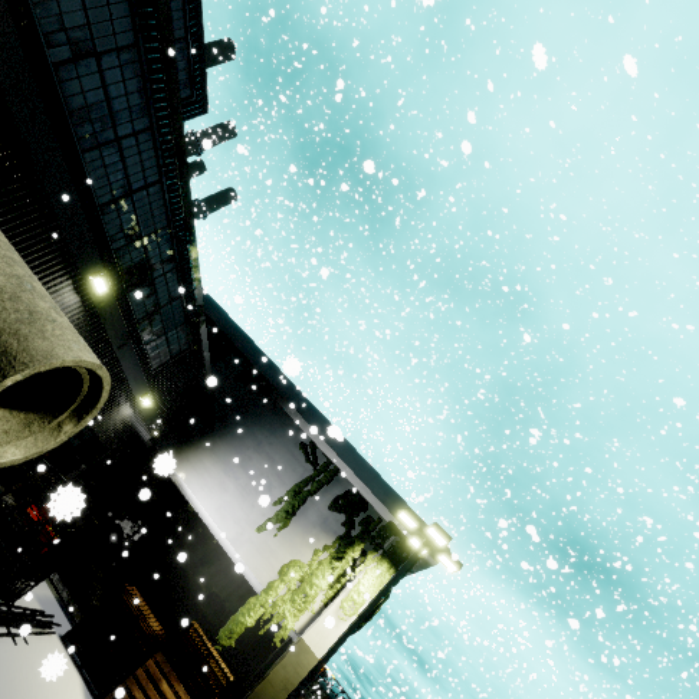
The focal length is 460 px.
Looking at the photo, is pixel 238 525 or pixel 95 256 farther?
pixel 238 525

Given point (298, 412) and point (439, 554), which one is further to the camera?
point (298, 412)

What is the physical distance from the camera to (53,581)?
14411mm

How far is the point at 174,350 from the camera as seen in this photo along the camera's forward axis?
1406 cm

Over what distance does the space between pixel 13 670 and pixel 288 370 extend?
35.8ft

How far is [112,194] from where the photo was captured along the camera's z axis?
8532 mm

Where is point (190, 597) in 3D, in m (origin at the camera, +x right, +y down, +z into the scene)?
(-6.72, 10.30, 18.83)

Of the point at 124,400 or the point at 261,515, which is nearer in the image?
the point at 124,400

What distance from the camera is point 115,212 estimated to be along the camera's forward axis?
8857 millimetres

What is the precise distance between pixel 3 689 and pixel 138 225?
9.11 meters

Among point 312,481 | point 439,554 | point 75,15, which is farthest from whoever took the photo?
point 312,481

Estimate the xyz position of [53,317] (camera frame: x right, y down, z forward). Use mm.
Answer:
(-2152, -232, 3134)

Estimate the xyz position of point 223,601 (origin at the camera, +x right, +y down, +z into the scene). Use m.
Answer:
(-5.37, 10.51, 19.02)

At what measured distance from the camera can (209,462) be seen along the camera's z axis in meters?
17.9

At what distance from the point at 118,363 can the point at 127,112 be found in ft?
22.5

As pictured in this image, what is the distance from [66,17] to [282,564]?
53.7 ft

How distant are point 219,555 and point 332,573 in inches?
238

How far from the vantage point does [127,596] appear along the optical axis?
13396mm

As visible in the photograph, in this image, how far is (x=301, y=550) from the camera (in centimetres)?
1701

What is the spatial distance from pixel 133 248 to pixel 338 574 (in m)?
13.2

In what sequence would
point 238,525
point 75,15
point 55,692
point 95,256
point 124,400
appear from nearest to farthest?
1. point 75,15
2. point 95,256
3. point 55,692
4. point 124,400
5. point 238,525

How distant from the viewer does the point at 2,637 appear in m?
9.00

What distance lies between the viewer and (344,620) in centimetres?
1562
